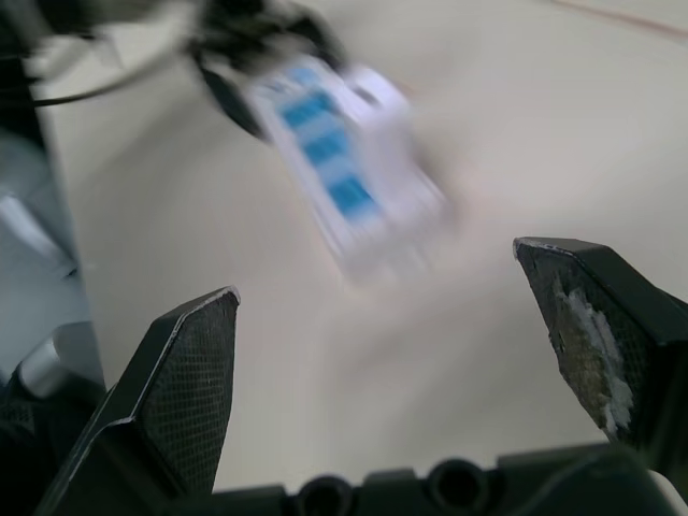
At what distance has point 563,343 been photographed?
0.273ft

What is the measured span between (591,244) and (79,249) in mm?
342

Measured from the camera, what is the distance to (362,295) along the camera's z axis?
0.650ft

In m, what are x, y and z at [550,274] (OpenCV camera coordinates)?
(0.042, 0.004, 0.085)

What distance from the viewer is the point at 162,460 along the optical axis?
63 mm

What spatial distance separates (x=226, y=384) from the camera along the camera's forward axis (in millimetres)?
89

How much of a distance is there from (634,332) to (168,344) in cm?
7.2

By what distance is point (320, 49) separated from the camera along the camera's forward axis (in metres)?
0.281

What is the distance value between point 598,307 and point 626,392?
13 millimetres

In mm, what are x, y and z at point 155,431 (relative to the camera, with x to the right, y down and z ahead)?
(-27, 26, 62)

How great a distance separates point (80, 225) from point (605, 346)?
0.365m

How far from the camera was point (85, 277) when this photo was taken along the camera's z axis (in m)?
0.300

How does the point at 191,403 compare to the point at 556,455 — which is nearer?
the point at 556,455

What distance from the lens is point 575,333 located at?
0.253 feet

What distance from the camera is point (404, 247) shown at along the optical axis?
204 mm

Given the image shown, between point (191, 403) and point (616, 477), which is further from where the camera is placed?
point (191, 403)

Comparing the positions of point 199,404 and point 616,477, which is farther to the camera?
point 199,404

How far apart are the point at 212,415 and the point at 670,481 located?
0.076 meters

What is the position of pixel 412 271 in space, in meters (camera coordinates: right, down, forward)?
(0.034, 0.007, 0.196)

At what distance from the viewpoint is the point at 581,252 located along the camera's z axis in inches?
2.99
